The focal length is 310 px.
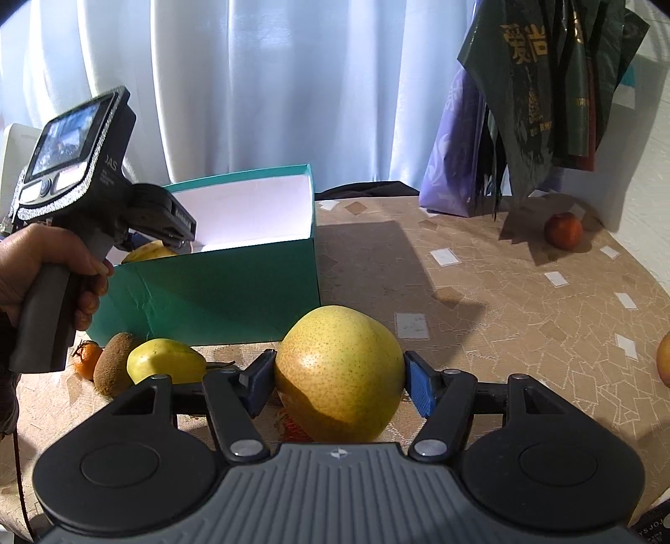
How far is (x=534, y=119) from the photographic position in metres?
0.304

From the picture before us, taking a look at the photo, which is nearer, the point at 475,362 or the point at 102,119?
the point at 102,119

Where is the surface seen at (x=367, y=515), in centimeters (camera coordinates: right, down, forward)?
(0.5, 3.7, 4.0)

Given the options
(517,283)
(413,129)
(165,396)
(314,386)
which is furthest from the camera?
(413,129)

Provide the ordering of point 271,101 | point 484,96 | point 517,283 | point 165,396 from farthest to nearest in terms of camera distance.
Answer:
1. point 271,101
2. point 517,283
3. point 484,96
4. point 165,396

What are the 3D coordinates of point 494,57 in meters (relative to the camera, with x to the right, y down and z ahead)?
(0.181, -0.262, 0.259)

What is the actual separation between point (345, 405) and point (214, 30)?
2.106 feet

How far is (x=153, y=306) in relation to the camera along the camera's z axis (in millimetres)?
260

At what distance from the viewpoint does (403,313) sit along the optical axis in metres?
0.329

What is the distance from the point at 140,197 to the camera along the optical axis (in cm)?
19.0

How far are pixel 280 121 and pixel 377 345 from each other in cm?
57.6

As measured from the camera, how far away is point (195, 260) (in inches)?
9.29

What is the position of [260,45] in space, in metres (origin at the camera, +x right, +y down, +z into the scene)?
(-0.145, -0.440, 0.442)

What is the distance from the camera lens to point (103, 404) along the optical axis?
23.0 cm

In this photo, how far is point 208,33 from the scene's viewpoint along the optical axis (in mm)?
407

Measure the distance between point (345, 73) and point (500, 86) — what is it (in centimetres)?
35.2

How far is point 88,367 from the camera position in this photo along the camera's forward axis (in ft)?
0.790

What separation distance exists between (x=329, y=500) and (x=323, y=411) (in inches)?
2.61

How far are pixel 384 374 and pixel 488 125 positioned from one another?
0.301m

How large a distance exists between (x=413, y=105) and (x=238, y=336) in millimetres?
548

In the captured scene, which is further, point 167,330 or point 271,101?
point 271,101

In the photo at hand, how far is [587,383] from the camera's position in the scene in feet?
0.757

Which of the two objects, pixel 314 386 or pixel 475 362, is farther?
pixel 475 362
